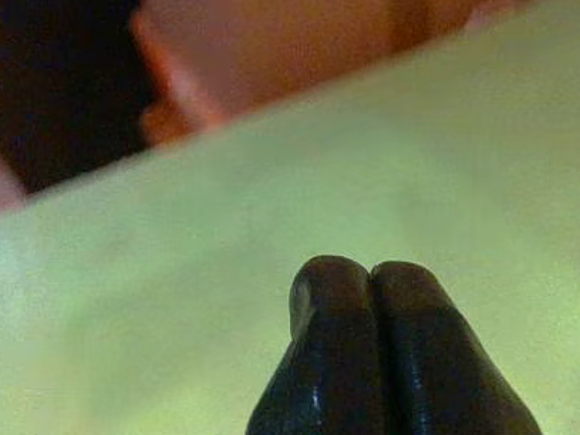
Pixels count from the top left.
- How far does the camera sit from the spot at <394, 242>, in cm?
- 33.9 cm.
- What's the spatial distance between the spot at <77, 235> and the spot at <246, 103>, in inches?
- 7.8 in.
